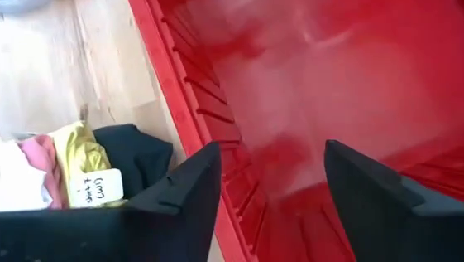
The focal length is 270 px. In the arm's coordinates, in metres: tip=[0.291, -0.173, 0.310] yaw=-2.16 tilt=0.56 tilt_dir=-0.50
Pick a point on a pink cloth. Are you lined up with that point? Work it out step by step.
Pink cloth: at (38, 148)
Going straight down, the gripper lands at: (269, 164)
Offset right in the picture ~ -0.246 m
Offset up in the picture ~ 0.012 m
Picture right, in the arm's axes = (cos(yaw), sin(yaw)) = (cos(-2.16), sin(-2.16)) = (-0.556, -0.831)
Picture up, in the arm's axes = (-sin(yaw), cos(yaw)) = (0.831, -0.556)
Move = offset right * picture right + offset up * picture up = -0.246 * (-0.556, -0.831) + 0.012 * (0.831, -0.556) = (0.147, 0.198) m
Goal = tip + move = (0.291, -0.173) + (0.147, 0.198) = (0.438, 0.025) m
Distance to move = sqrt(0.147**2 + 0.198**2) = 0.247 m
Lined up (within 0.02 m)? 0.247 >= 0.02, so no
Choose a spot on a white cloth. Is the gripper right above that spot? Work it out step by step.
White cloth: at (17, 192)
Going straight down, the gripper lands at: (269, 164)
Offset right in the picture ~ -0.246 m
Offset up in the picture ~ -0.031 m
Picture right, in the arm's axes = (cos(yaw), sin(yaw)) = (cos(-2.16), sin(-2.16)) = (-0.556, -0.831)
Picture up, in the arm's axes = (-sin(yaw), cos(yaw)) = (0.831, -0.556)
Move = offset right * picture right + offset up * picture up = -0.246 * (-0.556, -0.831) + (-0.031) * (0.831, -0.556) = (0.111, 0.222) m
Goal = tip + move = (0.291, -0.173) + (0.111, 0.222) = (0.402, 0.049) m
Distance to move = sqrt(0.111**2 + 0.222**2) = 0.248 m
Lined up (within 0.02 m)? 0.248 >= 0.02, so no
